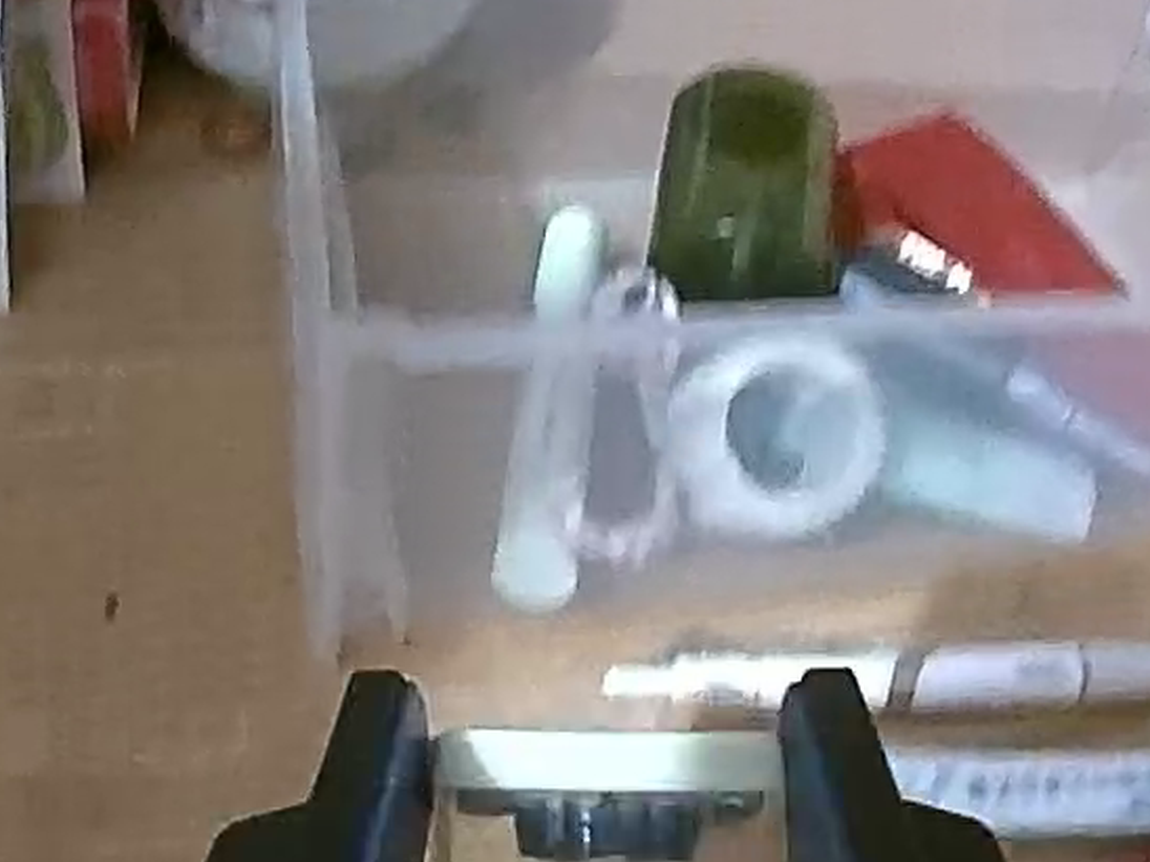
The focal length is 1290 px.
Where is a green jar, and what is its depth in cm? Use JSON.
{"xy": [746, 187], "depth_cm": 28.3}
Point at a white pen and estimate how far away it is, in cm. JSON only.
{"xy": [947, 674], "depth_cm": 23.0}
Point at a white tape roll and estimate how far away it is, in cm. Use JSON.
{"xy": [775, 435], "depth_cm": 21.1}
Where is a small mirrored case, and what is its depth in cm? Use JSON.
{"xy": [613, 816], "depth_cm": 11.7}
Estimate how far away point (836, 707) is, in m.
0.11
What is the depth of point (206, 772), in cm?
20.4
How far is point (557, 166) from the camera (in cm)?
34.9
